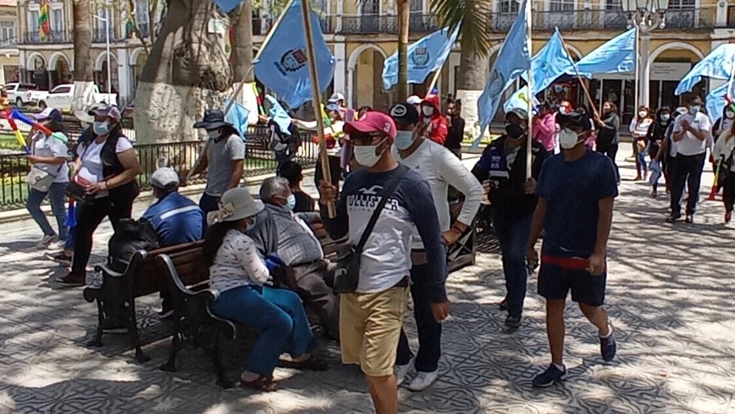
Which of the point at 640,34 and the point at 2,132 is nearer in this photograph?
the point at 640,34

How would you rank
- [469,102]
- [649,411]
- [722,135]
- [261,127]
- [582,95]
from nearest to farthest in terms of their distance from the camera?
[649,411]
[722,135]
[261,127]
[469,102]
[582,95]

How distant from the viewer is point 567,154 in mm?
4671

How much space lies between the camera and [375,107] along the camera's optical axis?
3796cm

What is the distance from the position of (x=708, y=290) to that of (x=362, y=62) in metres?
32.9

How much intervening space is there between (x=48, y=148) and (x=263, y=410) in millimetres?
4608

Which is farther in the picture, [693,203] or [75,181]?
[693,203]

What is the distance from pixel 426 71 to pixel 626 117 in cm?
1860

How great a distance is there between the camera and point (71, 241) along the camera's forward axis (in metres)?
8.03

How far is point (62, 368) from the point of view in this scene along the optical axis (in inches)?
206

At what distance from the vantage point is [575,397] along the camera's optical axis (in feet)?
15.3

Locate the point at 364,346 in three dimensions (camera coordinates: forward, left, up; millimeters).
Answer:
(3814, 9, -661)

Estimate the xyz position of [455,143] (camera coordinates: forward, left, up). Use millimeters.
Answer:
(11385, -1278, 918)

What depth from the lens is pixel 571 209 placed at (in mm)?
4567

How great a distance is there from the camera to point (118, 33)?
1952 inches

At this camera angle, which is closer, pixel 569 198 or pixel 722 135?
pixel 569 198

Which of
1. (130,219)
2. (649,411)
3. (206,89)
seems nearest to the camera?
(649,411)

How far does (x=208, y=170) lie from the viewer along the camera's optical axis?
7.06m

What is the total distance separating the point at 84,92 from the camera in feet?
74.9

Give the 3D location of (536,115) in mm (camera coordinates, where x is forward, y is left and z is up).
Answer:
(12017, -2601, 1410)

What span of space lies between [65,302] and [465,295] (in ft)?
10.9

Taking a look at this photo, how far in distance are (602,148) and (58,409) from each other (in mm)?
8147

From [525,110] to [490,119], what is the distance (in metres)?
3.73
